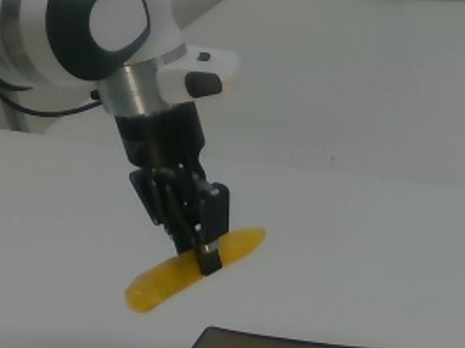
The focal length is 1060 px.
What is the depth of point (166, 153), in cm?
97.6
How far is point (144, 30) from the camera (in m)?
0.896
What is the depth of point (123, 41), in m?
0.865
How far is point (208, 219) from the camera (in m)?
0.994
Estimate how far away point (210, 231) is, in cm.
100.7
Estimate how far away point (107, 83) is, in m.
0.943
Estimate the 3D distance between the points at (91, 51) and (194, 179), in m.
0.188
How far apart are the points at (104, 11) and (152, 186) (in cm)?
22.2
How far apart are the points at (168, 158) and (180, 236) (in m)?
0.115
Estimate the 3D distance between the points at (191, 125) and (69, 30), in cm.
18.3
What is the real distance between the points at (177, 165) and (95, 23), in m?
0.189
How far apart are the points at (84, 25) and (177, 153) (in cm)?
17.9
